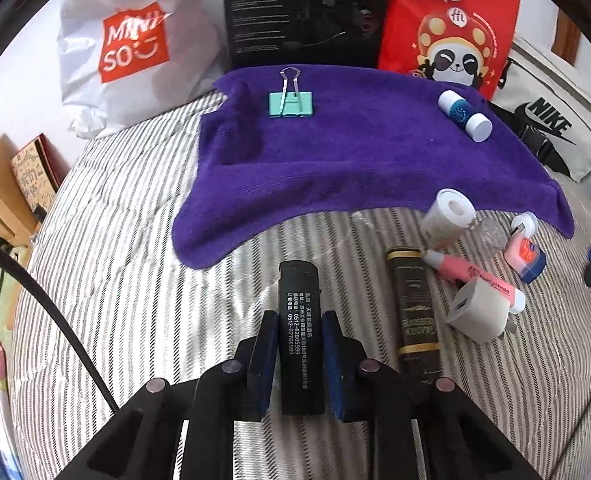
Please tell me the depth of the dark gold-trimmed tube at 416,310 as seen from the camera. Report lengths in cm. Leave out the unit.
=> 11.7
Tell me: the white roll at 448,215 or the teal binder clip at 292,103, which is nearer the camera?
=> white roll
Estimate the distance between the camera and the surface at 417,107. Report lengths in cm. Leave out the unit.
=> 26.0
For this image, determine the depth of the white charger plug at 479,312. Report lengths in cm. Leave out the unit.
=> 9.9
is the black lighter at 299,298 more distant from the lens than the blue-and-white bottle at 464,115
=> no
